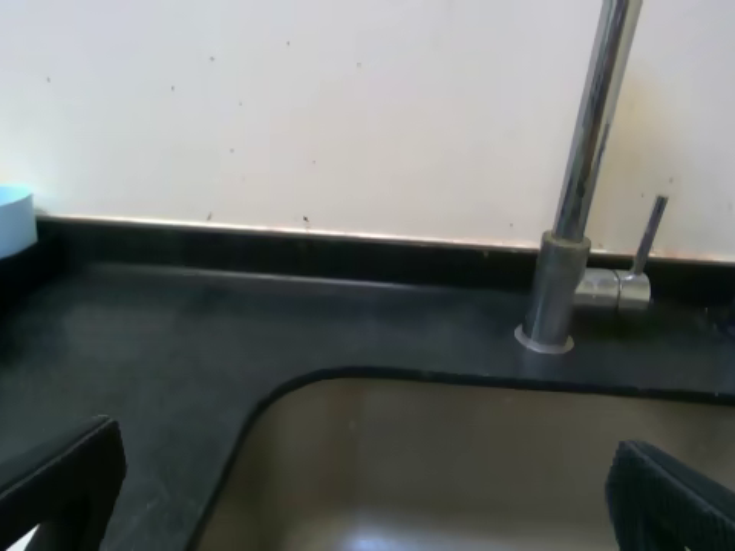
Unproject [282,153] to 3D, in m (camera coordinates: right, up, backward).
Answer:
(-0.081, 0.115, -0.477)

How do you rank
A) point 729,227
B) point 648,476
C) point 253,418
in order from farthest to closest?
point 729,227 > point 253,418 > point 648,476

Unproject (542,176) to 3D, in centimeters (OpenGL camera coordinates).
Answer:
(16.5, 9.3, -47.3)

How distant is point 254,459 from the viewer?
31.1 centimetres

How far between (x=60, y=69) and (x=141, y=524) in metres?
0.413

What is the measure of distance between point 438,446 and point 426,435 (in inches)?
0.45

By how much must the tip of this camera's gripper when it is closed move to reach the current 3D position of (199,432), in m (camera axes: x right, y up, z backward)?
(-0.106, -0.068, -0.217)

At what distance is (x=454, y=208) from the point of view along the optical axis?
0.491m

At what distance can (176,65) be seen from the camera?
1.474 ft

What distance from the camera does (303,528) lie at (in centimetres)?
28.7

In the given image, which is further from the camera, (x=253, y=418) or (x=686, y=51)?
(x=686, y=51)

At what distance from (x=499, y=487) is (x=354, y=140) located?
31.6 cm

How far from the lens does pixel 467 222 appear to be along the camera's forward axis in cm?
49.6

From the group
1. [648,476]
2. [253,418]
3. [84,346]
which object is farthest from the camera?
[84,346]

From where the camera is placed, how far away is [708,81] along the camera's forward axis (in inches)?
17.24

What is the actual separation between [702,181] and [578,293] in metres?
0.185

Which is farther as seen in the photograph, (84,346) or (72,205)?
(72,205)

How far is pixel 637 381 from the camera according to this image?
1.276ft

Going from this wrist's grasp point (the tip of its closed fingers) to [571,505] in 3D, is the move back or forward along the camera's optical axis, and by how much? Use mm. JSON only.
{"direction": "forward", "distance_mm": 209}

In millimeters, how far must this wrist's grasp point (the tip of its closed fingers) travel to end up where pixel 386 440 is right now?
263

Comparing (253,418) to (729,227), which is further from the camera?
(729,227)

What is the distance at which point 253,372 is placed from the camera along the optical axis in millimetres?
375

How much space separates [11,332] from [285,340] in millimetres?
230

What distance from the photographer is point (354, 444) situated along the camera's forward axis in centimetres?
34.3

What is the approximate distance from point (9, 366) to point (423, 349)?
0.318m

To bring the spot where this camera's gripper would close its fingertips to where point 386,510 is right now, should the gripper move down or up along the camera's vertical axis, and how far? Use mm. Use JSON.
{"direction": "down", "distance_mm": 111}

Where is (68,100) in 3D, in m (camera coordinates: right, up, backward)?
(-0.282, 0.165, -0.470)
